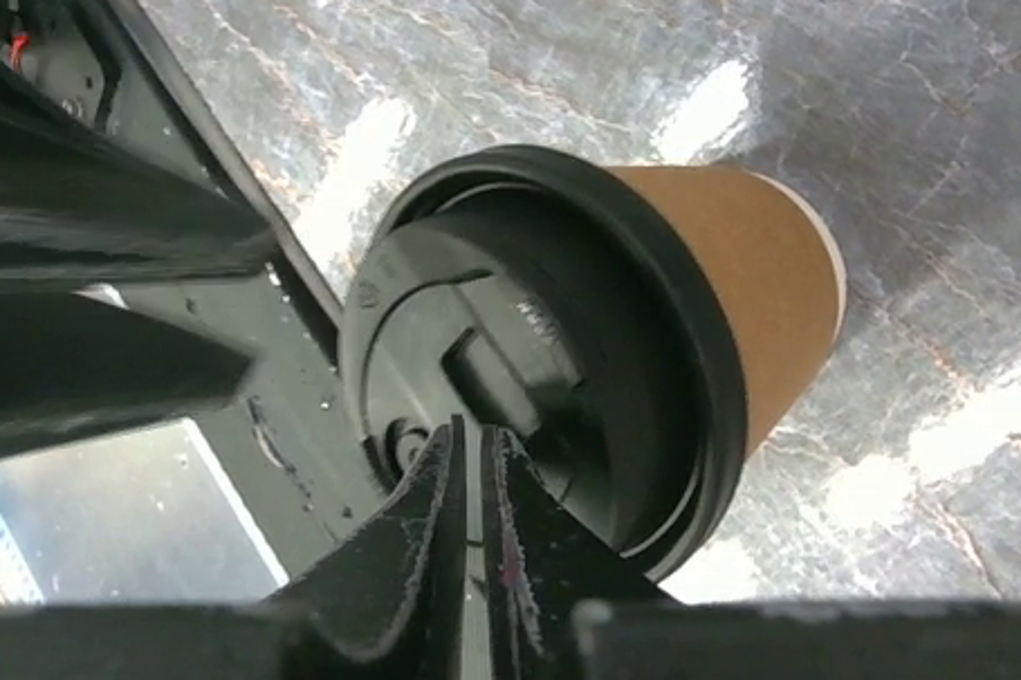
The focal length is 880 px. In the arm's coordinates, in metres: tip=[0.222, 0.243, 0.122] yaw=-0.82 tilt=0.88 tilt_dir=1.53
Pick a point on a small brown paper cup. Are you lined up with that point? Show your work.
Small brown paper cup: pixel (766, 250)
Going straight down, the gripper lands at: (480, 444)
Gap right in the image: about 0.023 m
Gap up in the image: about 0.028 m
Image right, in the arm's axes = (cos(yaw), sin(yaw)) = (cos(-0.82), sin(-0.82)) = (0.682, -0.731)
Image up, in the arm's axes = (-sin(yaw), cos(yaw)) = (0.731, 0.682)
Move = gap right * image right + gap up * image up = 0.023 * (0.682, -0.731) + 0.028 * (0.731, 0.682) = (0.036, 0.002) m
Target = tip + move = (0.222, 0.243) + (0.036, 0.002) = (0.258, 0.245) m
Distance to move = sqrt(0.036^2 + 0.002^2) = 0.036 m
Lined up (within 0.02 m)? 0.036 >= 0.02, so no
